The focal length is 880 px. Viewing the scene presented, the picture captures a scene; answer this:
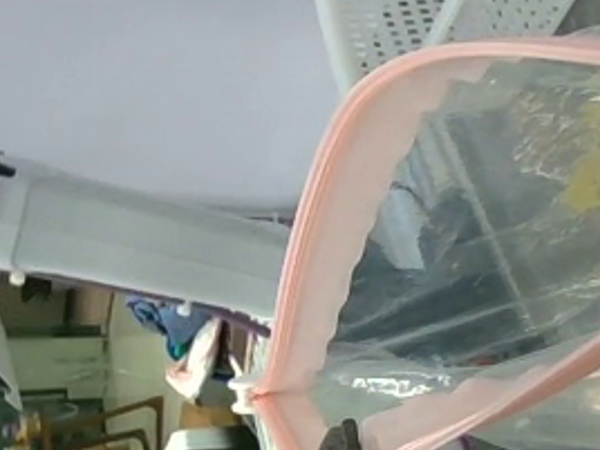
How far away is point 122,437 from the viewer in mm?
4232

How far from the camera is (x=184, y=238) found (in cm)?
52.9

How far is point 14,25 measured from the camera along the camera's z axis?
75.4 centimetres

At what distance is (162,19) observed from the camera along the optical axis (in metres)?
0.78

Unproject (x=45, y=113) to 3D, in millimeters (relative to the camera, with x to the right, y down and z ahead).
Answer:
(-227, -98, 828)

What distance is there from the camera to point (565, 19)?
55.7 centimetres

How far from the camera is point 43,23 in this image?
0.76 metres

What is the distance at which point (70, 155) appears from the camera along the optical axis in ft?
2.86

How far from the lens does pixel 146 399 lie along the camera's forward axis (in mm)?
4438

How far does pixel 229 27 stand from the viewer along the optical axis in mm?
797
